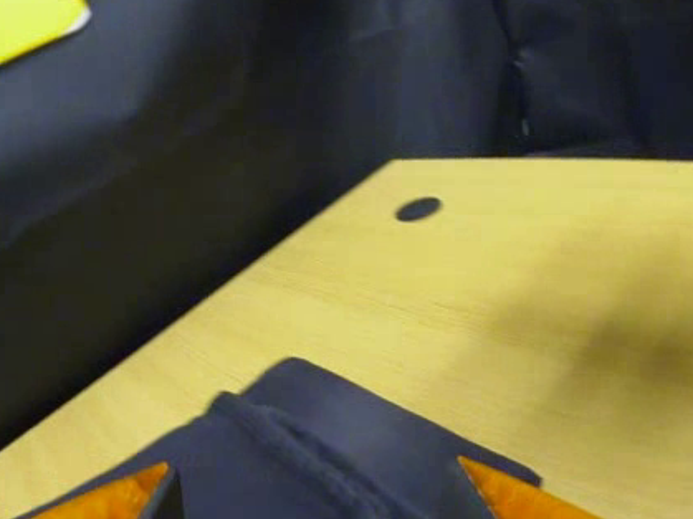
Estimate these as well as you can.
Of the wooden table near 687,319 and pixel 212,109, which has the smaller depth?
wooden table near 687,319
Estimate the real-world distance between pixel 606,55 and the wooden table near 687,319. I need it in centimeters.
49.7
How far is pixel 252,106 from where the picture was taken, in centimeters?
49.6
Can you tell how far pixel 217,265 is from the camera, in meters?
0.507
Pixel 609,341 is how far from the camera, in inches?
12.8
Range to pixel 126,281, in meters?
0.445
